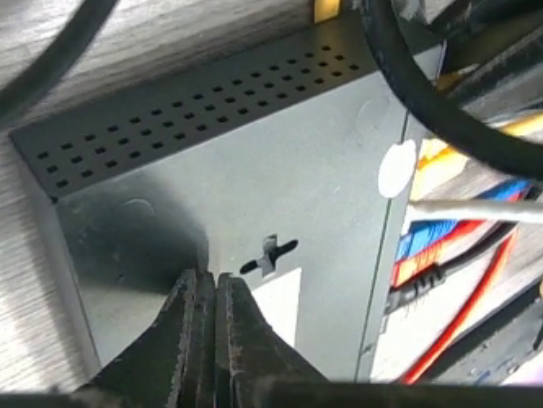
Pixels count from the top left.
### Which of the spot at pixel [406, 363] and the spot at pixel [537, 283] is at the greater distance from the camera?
The spot at pixel [537, 283]

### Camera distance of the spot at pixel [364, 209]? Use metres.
0.174 m

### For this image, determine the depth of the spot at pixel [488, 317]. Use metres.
0.459 m

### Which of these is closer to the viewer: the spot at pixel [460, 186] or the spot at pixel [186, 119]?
The spot at pixel [186, 119]

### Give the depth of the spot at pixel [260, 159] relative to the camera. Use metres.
0.139 m

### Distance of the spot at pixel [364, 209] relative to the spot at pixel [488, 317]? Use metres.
0.321 m

